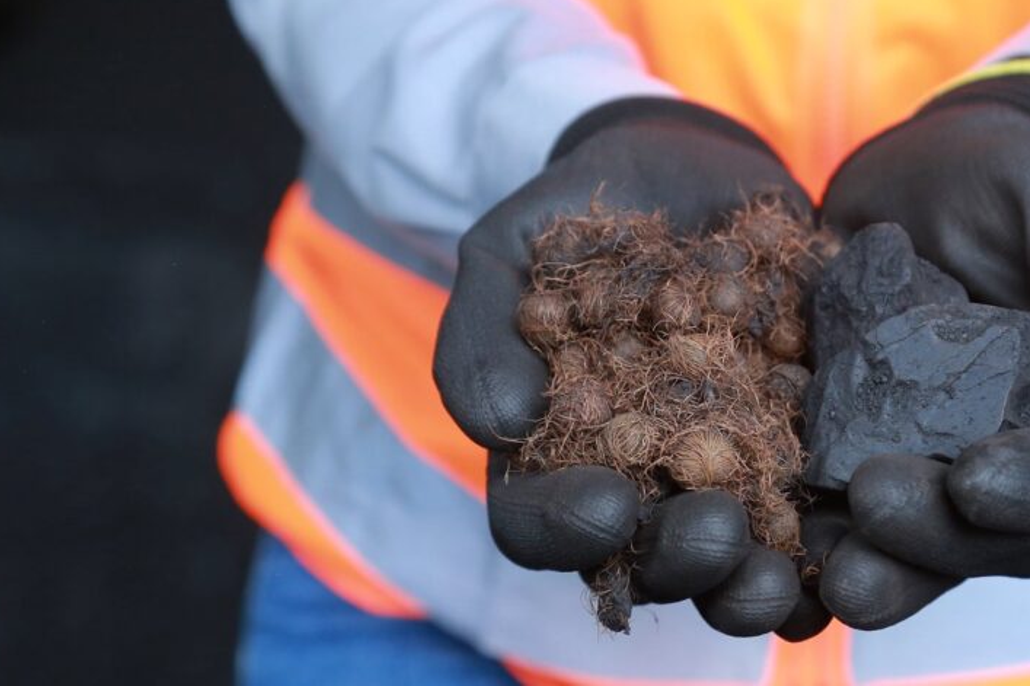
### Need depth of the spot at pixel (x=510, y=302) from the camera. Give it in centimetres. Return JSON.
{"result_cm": 67.5}

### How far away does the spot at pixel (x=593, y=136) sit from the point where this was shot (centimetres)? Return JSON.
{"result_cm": 72.4}

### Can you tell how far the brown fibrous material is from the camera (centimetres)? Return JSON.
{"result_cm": 70.8}

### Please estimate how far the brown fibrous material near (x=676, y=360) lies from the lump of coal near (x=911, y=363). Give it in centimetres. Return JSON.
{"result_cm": 7.2}

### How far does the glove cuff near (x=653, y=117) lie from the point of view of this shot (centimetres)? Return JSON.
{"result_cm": 73.3}

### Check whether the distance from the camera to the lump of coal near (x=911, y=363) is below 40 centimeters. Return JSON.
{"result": false}

